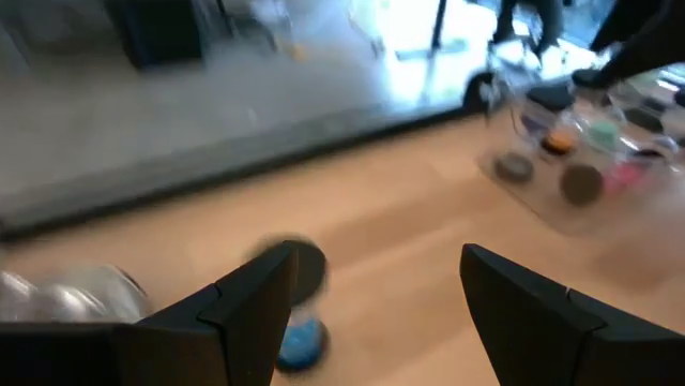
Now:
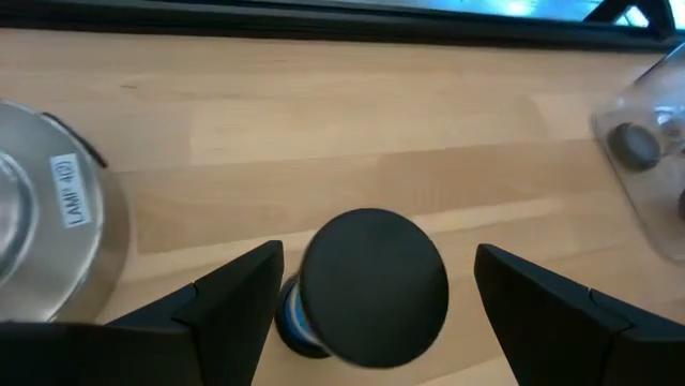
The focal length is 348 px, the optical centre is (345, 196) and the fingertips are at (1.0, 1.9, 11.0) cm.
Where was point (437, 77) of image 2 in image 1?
[353, 171]
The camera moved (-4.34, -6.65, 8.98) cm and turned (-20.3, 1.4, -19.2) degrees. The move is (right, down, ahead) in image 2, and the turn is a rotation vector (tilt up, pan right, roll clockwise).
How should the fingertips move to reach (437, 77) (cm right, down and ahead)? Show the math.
In image 1: (353, 171)
Lens distortion: small
With the camera's turn undone = (353, 171) rotated by (20.3, -1.4, 19.2) degrees = (375, 44)
Parallax in x = 375 − 437 = -62 px
Pixels from centre = 375 − 345 = 30 px
Depth = (focal length × move right − pixels from centre × move ahead) ÷ parallax = (348 × (-4.34) − 30 × 8.98) ÷ (-62) = (-1510.32 − 269.4) ÷ (-62) = -1779.72 ÷ (-62) = 28.7 cm
Right of the camera = (x − centre x) × depth ÷ focal length = (437 − 345) × 28.7 ÷ 348 = 7.6 cm
Down from the camera = (y − centre y) × depth ÷ focal length = (77 − 196) × 28.7 ÷ 348 = -9.8 cm
From the fingertips = (right, down, depth) − fingertips = (7.6, -9.8, 28.7) − (1.0, 1.9, 11.0) = (6.6, -11.7, 17.7) cm
Between the fingers? no
